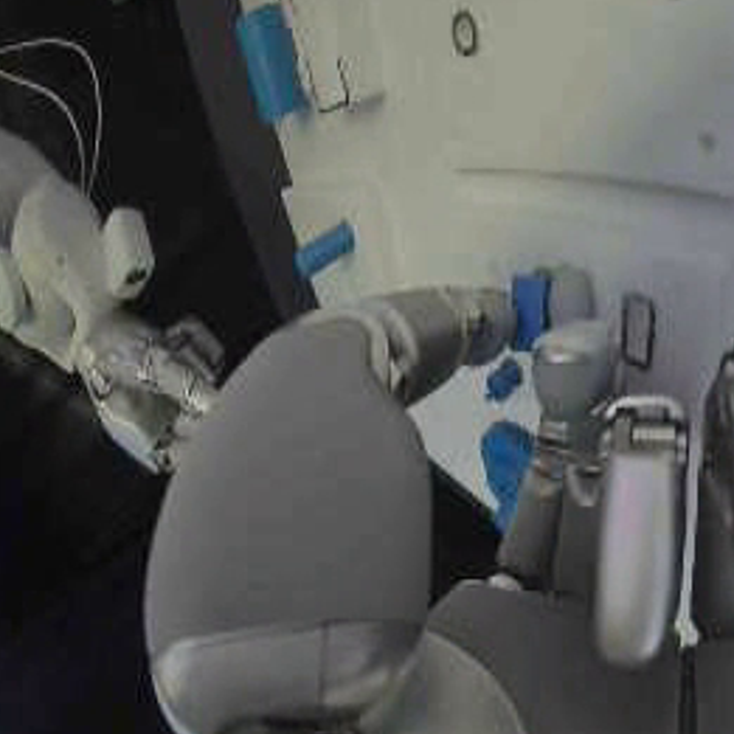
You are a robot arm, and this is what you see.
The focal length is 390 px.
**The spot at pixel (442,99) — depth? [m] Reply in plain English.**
In this image, the depth of the spot at pixel (442,99) is roughly 0.132 m.

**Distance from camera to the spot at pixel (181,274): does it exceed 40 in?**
Nope.

